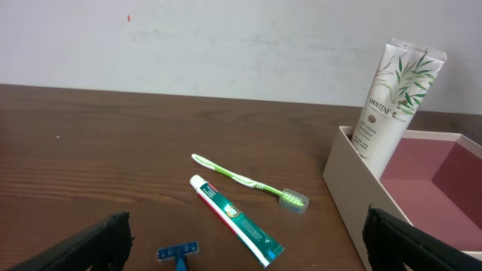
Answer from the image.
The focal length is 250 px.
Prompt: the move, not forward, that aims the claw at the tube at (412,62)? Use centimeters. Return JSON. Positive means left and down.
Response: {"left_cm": -17.1, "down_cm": -3.1}

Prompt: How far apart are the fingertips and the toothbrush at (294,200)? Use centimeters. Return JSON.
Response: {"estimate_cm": 23.8}

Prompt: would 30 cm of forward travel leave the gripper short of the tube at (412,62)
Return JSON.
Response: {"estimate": false}

